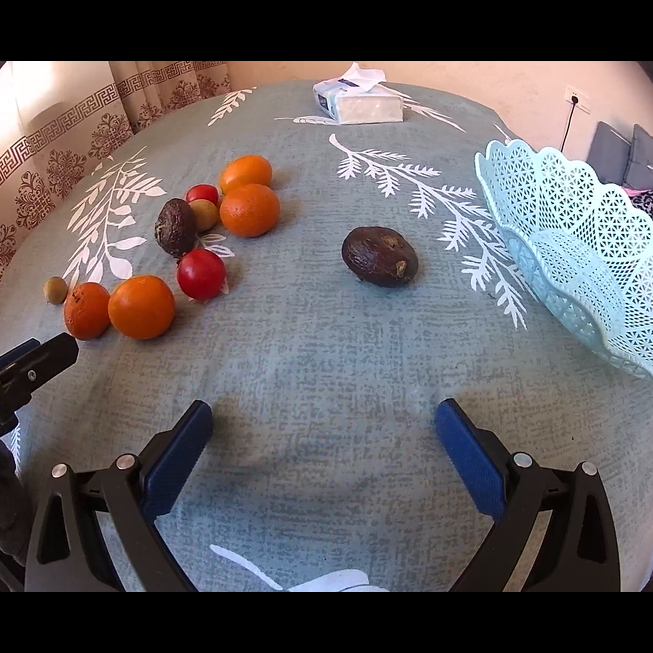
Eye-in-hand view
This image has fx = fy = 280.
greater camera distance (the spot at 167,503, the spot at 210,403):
the spot at 210,403
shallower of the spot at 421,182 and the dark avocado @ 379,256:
the dark avocado @ 379,256
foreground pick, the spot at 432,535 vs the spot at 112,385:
the spot at 432,535
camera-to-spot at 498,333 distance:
125 mm
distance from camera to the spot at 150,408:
112 mm
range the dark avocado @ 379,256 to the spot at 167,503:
131 mm
